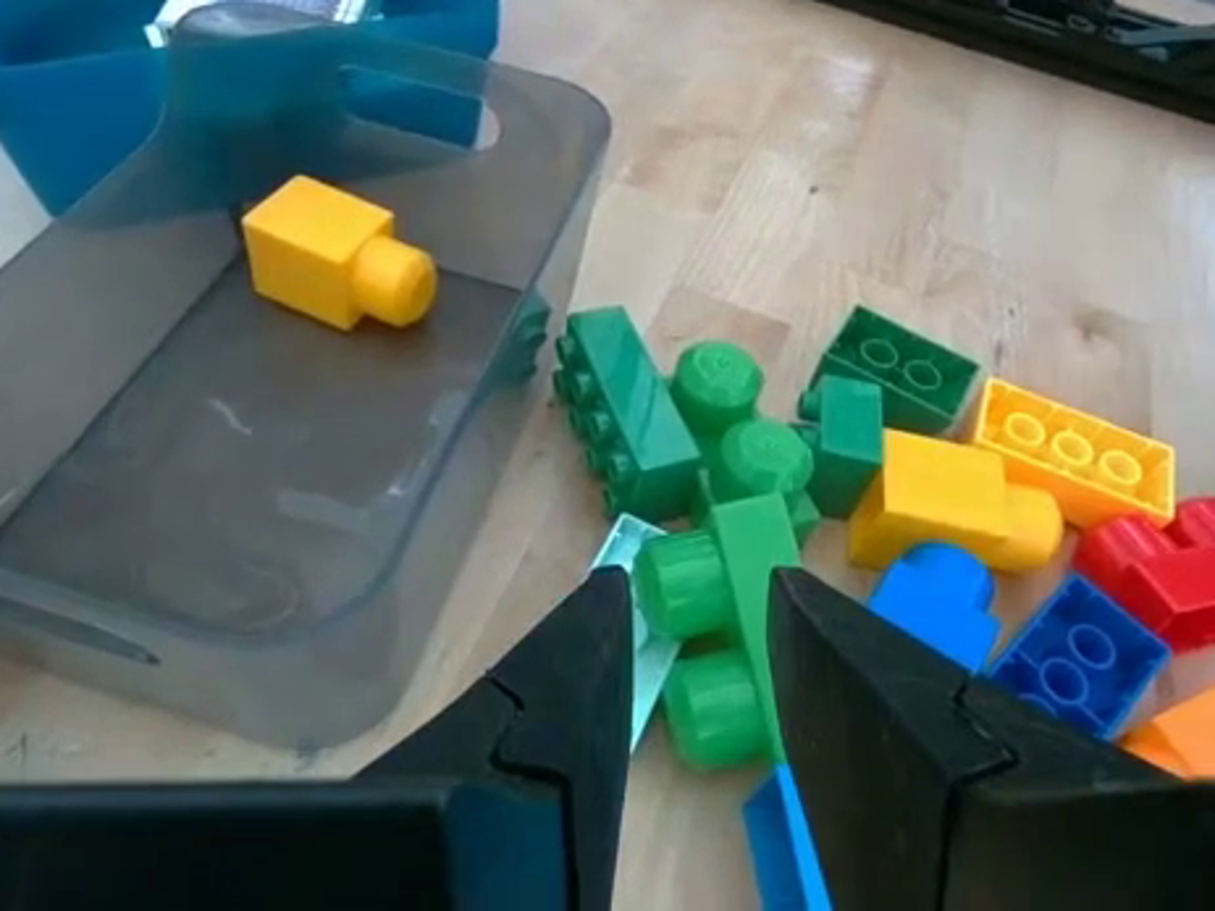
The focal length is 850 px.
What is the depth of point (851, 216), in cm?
37.3
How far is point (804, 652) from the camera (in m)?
0.090
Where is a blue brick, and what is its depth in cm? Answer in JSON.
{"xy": [1085, 660], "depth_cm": 22.4}
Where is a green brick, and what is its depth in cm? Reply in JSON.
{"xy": [880, 355], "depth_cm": 29.4}
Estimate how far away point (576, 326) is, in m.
0.265
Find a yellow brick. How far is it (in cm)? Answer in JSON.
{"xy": [1077, 455], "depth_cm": 27.2}
